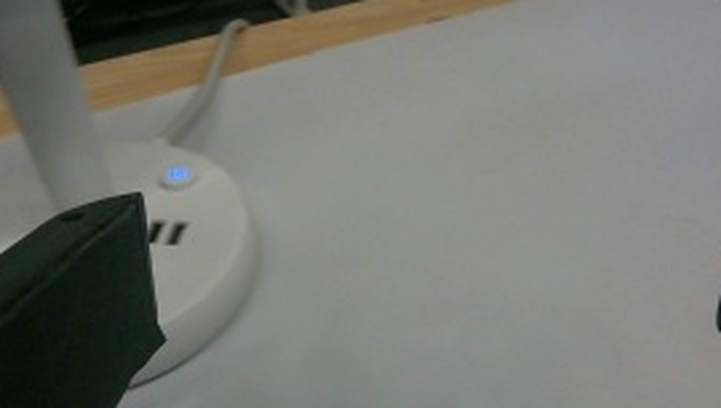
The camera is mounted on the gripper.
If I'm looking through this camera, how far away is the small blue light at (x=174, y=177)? About 24.7 centimeters
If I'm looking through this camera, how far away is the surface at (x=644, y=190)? About 30.5 centimeters
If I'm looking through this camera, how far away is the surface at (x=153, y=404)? About 20.4 centimeters
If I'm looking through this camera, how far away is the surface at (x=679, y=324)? About 23.9 centimeters
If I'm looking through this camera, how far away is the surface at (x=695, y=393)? About 21.4 centimeters
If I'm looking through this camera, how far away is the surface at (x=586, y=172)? About 31.4 centimeters
